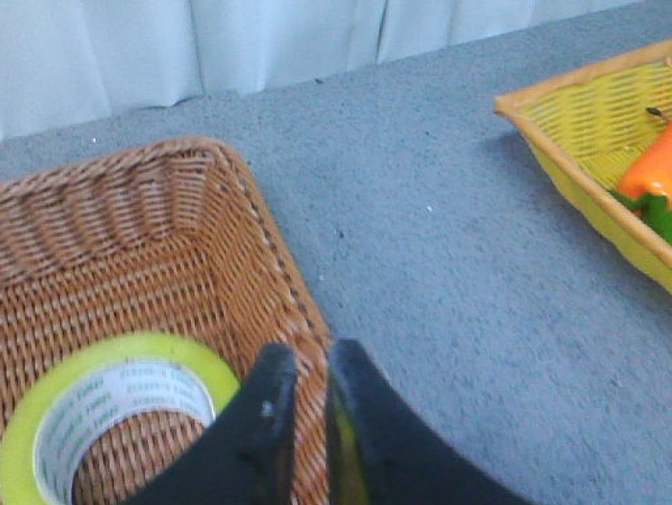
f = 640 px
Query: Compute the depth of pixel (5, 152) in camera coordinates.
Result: About 507 mm.
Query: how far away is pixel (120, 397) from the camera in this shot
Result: About 326 mm.
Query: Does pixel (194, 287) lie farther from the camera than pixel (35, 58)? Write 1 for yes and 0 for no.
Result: 0
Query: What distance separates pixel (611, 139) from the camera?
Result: About 498 mm.
